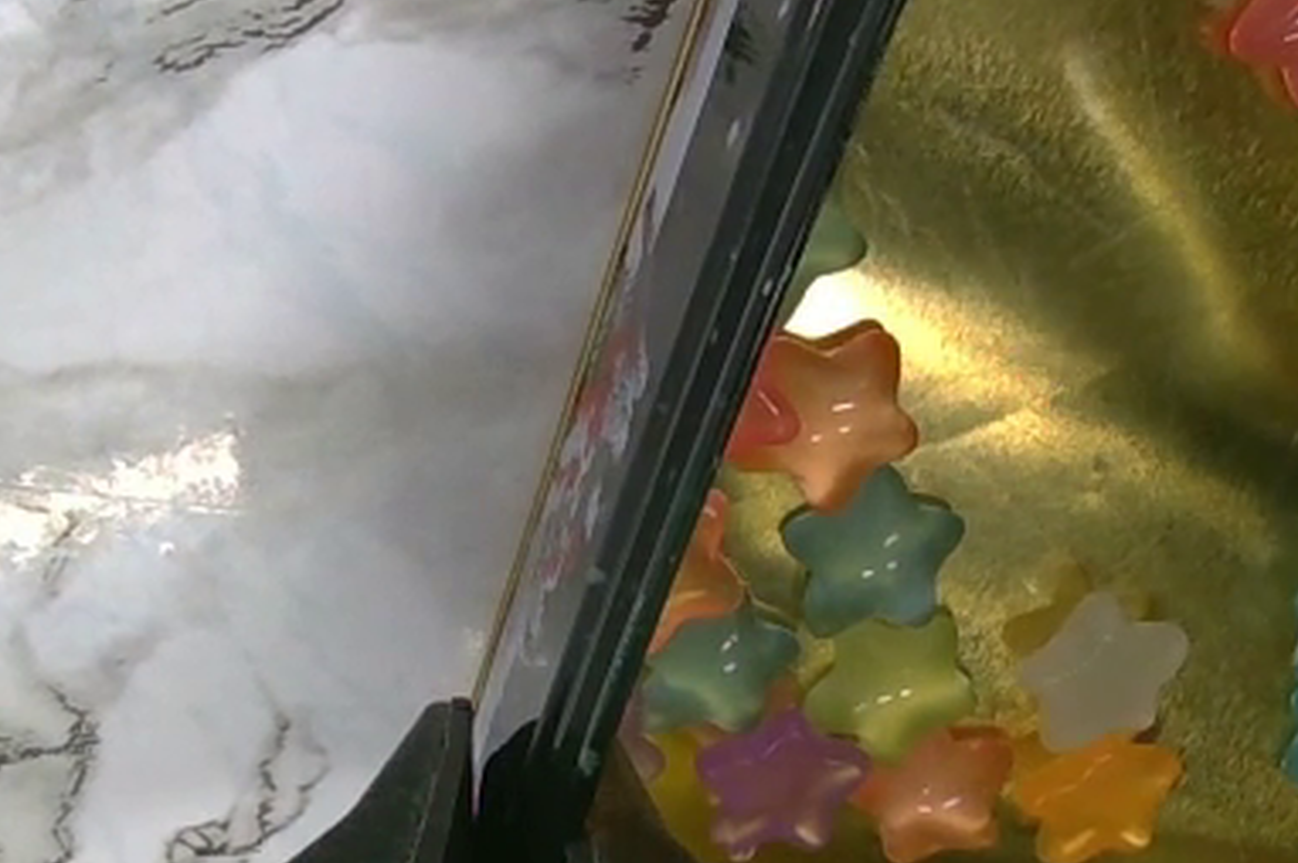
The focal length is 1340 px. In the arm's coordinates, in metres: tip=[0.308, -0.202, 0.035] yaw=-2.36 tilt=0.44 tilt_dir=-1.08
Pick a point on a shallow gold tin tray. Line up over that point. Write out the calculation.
Shallow gold tin tray: pixel (1187, 358)
Going straight down, the gripper lands at: (540, 754)
Gap right in the image ≈ 0.076 m
Gap up in the image ≈ 0.039 m
Image right, in the arm's axes = (cos(yaw), sin(yaw)) = (cos(-2.36), sin(-2.36)) = (-0.710, -0.704)
Image up, in the arm's axes = (-sin(yaw), cos(yaw)) = (0.704, -0.710)
Move = gap right × image right + gap up × image up = 0.076 × (-0.710, -0.704) + 0.039 × (0.704, -0.710) = (-0.027, -0.081) m
Goal = tip + move = (0.308, -0.202) + (-0.027, -0.081) = (0.281, -0.283) m
Distance to move = √((-0.027)² + (-0.081)²) = 0.085 m
Lined up before moving (within 0.02 m)? 0.085 ≥ 0.02, so no
